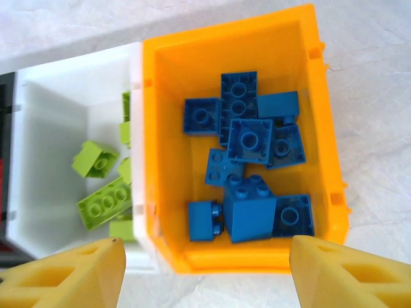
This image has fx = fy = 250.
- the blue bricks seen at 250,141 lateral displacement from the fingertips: 35 millimetres right.
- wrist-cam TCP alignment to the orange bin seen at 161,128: 32 millimetres left, 10 millimetres up.
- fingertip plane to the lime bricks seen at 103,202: 133 millimetres.
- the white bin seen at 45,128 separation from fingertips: 205 millimetres.
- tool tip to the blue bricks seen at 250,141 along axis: 110 millimetres.
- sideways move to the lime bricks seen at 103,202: 100 millimetres left.
